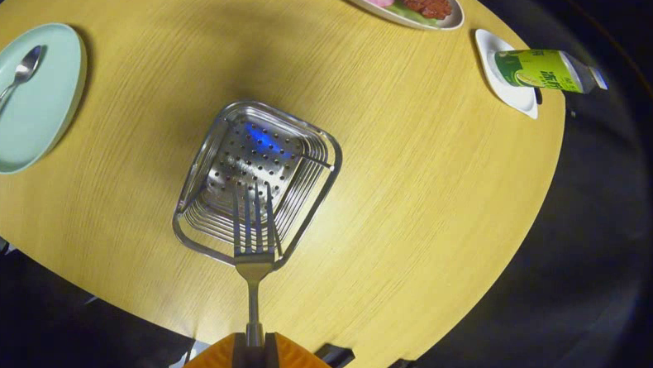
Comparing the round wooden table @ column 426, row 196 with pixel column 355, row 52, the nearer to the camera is pixel column 355, row 52.
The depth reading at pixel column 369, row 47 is 24.5 cm.
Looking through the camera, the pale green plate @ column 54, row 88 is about 16.0 cm away.
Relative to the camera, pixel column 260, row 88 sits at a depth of 22.7 cm.
